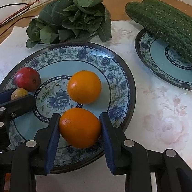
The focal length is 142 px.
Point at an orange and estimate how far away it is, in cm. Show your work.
Pixel: (84, 86)
Endpoints: (67, 87), (101, 87)
Size in the image = 101 − 67 = 34 px
Real size ≈ 3.4 cm
Distance from the camera = focal length × real size / size in the image = 142 × 3.4 / 34 = 14.2 cm
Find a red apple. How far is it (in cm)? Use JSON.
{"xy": [26, 78], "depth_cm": 16.2}
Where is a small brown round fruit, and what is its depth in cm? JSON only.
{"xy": [19, 93], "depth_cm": 15.2}
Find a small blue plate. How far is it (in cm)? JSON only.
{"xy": [156, 54], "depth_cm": 17.7}
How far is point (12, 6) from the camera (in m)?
0.43
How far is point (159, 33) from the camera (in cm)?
16.5
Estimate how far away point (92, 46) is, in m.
0.19
